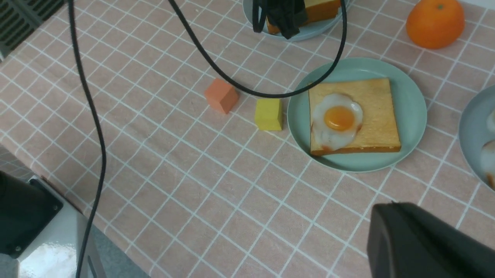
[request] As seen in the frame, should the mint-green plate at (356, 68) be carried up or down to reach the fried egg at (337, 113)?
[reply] Down.
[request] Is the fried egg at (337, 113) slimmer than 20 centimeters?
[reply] Yes.
